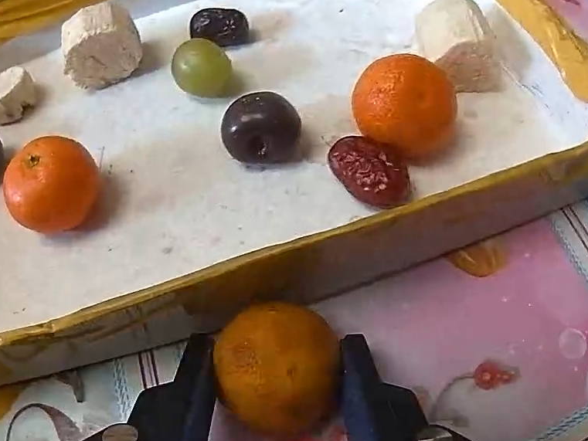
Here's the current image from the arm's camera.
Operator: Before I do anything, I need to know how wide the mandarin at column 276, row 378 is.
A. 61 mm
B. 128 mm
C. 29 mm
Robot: C
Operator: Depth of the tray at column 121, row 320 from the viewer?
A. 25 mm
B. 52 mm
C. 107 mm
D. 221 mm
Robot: C
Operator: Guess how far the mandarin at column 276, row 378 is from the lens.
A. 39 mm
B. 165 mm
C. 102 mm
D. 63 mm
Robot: C
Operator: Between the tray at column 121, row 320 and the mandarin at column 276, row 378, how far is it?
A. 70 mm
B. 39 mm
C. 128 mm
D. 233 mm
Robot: B
